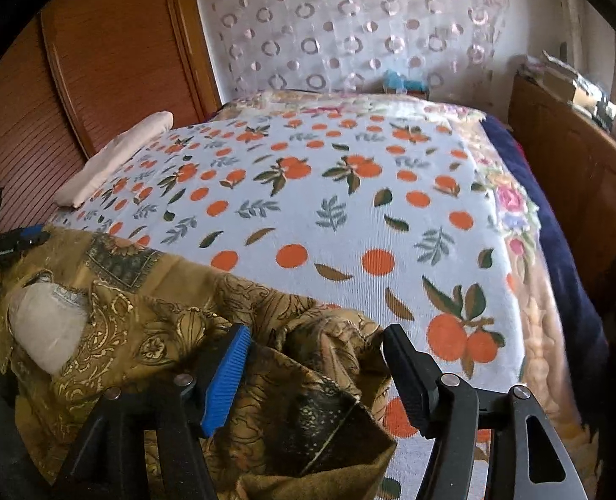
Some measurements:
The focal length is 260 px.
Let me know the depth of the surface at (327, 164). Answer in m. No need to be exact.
0.26 meters.
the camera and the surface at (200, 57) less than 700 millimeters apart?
No.
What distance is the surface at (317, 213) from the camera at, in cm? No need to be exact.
21 centimeters.
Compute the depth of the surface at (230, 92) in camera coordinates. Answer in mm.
1927 millimeters.
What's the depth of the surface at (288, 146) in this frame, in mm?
299 millimeters.
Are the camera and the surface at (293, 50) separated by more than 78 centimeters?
Yes.
